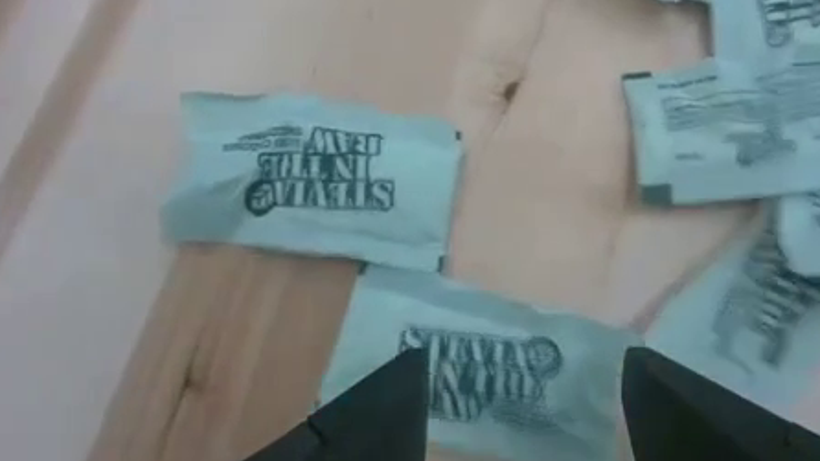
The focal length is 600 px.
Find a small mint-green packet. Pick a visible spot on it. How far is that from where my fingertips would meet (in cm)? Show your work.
Where the fingertips would meet: pixel (528, 370), depth ≈ 10.9 cm
Small mint-green packet: pixel (318, 179), depth ≈ 12.7 cm
Ahead = object depth − fingertip depth = 12.7 − 10.9 = 1.8 cm
Right of the fingertips ≈ -4.3 cm
Down from the fingertips ≈ -3.8 cm
Straight-line distance = √(ahead² + right² + down²) = √(1.8² + (-4.3)² + (-3.8)²) = 6.0 cm
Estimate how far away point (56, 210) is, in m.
0.124
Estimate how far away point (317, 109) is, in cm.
13.1
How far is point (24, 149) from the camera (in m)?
0.127
